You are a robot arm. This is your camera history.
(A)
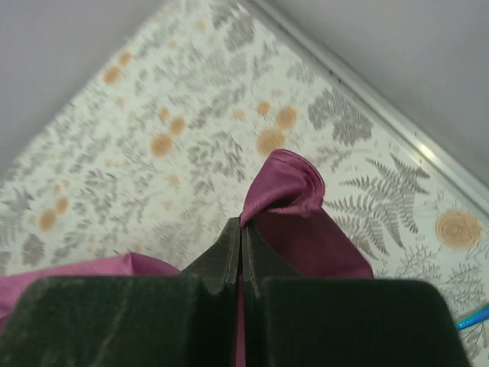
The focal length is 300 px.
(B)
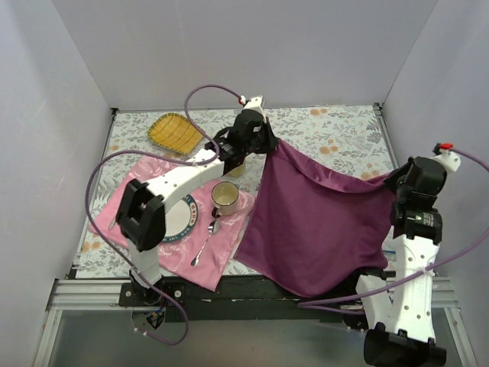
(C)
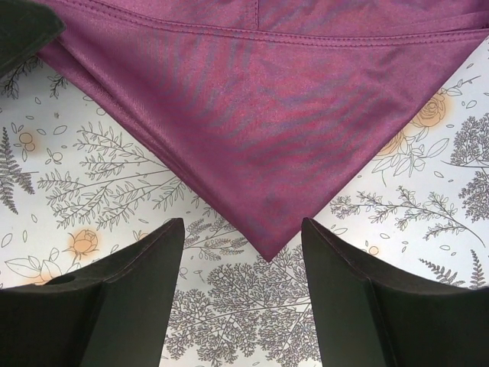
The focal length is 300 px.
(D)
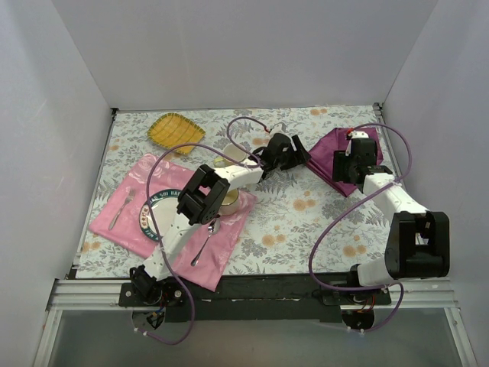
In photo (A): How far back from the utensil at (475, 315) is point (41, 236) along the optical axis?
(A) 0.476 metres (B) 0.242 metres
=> B
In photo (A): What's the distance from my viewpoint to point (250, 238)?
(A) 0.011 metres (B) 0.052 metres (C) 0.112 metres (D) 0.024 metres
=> C
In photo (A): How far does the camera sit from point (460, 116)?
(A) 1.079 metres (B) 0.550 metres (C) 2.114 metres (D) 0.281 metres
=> D
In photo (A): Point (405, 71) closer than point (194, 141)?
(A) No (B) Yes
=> B
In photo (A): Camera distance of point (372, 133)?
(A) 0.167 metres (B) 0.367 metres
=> B
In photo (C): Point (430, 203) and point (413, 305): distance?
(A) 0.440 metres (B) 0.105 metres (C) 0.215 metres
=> C
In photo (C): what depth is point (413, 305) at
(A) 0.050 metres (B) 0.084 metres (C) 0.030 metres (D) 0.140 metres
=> A
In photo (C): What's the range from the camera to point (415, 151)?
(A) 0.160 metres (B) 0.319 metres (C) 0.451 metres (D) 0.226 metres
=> D
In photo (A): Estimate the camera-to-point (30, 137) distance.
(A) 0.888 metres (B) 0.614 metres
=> B
